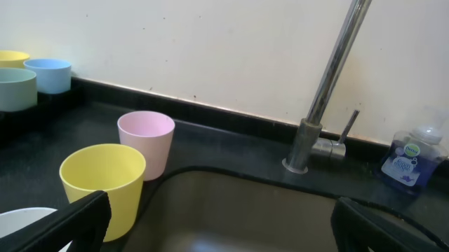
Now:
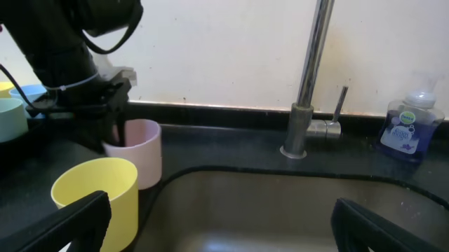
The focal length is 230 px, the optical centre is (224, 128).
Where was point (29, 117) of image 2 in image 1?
[40, 90]
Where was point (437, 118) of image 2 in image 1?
[441, 155]
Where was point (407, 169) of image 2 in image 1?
[404, 201]
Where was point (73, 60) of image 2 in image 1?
moved
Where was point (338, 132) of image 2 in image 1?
[342, 154]
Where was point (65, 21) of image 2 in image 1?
moved
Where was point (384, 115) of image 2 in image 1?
[389, 144]
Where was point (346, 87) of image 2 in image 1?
[357, 111]
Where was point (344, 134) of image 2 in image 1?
[348, 156]
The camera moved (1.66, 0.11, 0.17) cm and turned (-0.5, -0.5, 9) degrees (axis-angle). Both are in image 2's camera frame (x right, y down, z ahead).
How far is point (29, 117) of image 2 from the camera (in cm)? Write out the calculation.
Match in image 1: (40, 90)
Lens distortion: small
Without the rotation = (40, 90) rotated by (0.5, 0.5, -9) degrees = (39, 117)
Parallax in x = 39 - 29 = 10 px
Pixels from centre = 39 - 224 = -185 px
Depth = (focal length * move right - pixels from centre * move ahead) / parallax = (230 * 1.66 - (-185) * 0.17) / 10 = (381.8 - (-31.45)) / 10 = 413.25 / 10 = 41.3 cm
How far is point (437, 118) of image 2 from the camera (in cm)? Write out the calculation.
Match in image 1: (441, 155)
Lens distortion: small
Without the rotation = (441, 155) rotated by (0.5, 0.5, -9) degrees = (446, 118)
Parallax in x = 446 - 437 = 9 px, too small to triangulate
Depth by eye ≈ 37.8 cm
